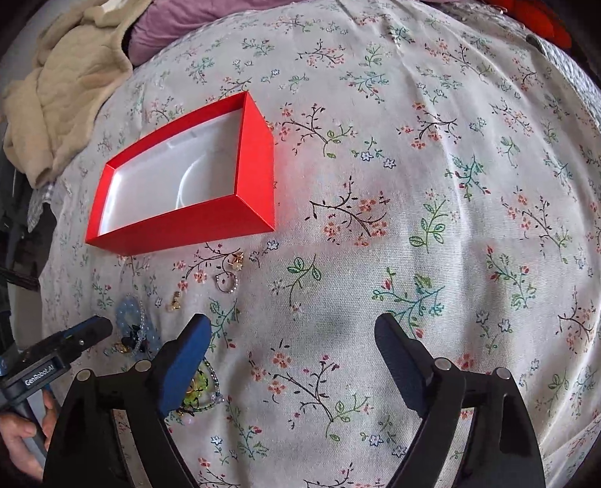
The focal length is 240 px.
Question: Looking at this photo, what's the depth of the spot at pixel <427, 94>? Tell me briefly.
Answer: I'd say 160 mm.

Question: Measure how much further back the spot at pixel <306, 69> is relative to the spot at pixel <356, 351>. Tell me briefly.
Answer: 79 mm behind.

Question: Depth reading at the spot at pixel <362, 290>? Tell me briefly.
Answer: About 135 mm from the camera.

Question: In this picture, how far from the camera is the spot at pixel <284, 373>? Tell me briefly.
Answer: It's roughly 131 mm from the lens.

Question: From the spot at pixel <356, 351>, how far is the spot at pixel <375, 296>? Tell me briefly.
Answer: Around 34 mm.

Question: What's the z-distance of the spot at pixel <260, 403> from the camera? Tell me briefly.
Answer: The depth is 128 mm.

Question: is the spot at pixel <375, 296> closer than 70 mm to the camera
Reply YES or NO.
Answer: NO.

